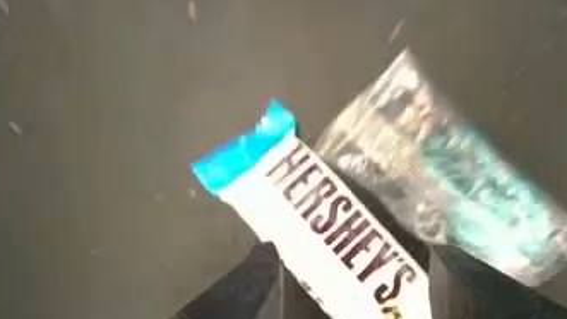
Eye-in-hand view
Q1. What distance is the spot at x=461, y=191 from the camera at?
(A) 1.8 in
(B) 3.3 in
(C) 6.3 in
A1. C

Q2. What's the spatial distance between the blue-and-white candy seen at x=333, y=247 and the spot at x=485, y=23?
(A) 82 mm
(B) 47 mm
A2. A

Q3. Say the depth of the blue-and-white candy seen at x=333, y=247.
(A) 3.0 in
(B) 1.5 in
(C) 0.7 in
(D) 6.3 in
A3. D

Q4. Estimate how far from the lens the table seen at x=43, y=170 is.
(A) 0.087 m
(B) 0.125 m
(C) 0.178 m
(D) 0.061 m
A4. C

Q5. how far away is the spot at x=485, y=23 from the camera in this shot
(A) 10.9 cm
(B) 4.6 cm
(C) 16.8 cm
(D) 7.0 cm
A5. C

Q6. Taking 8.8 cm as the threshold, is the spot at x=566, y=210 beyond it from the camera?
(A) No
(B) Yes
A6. B

